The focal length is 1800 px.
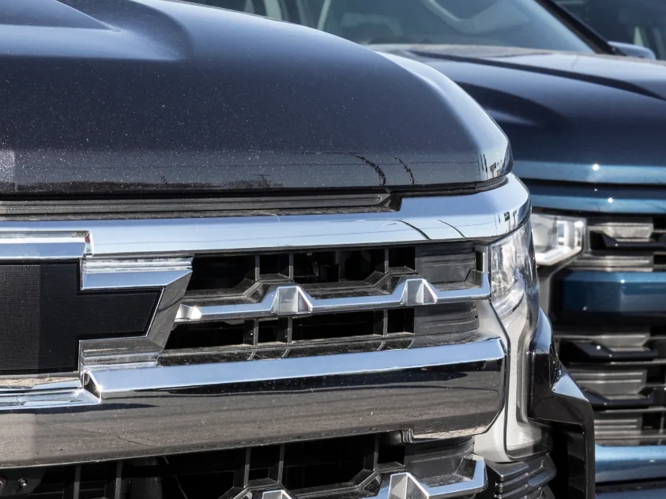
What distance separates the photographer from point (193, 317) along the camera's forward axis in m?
1.92

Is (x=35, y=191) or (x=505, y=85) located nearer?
(x=35, y=191)

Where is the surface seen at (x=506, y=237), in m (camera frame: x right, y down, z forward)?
(0.23, -0.02, 2.35)

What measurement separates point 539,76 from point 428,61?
1.06 feet

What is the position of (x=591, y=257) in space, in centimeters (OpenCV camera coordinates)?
(51, 1, 353)

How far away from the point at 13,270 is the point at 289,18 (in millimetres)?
3041

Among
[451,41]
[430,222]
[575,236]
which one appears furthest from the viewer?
[451,41]

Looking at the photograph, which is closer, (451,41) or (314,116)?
(314,116)

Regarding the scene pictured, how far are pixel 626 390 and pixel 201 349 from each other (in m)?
1.76

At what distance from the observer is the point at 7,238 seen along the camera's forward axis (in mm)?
1793

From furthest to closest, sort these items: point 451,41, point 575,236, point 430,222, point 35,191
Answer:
point 451,41, point 575,236, point 430,222, point 35,191

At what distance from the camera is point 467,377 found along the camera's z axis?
223 centimetres

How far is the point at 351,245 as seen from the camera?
208 cm

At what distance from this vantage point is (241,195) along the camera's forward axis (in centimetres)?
200

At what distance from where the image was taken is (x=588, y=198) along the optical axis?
11.6 ft

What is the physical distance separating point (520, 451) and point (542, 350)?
0.49 ft

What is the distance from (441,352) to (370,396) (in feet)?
0.46

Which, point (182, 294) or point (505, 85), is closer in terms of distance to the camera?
point (182, 294)

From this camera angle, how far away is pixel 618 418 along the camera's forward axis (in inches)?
139

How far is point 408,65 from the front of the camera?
2506 mm

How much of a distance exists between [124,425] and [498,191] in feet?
2.38

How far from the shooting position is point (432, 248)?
86.5 inches

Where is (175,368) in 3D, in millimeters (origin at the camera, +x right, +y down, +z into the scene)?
(-166, 126, 1908)
